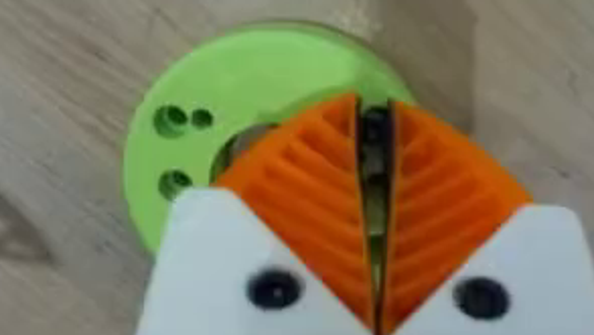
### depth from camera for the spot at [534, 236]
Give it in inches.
5.1 in

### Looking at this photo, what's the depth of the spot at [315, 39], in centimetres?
20.5 cm

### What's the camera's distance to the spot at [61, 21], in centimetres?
22.4 cm

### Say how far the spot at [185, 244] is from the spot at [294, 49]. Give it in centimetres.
8.6 cm

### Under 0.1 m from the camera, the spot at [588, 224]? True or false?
false

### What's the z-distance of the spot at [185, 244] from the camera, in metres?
0.135 m

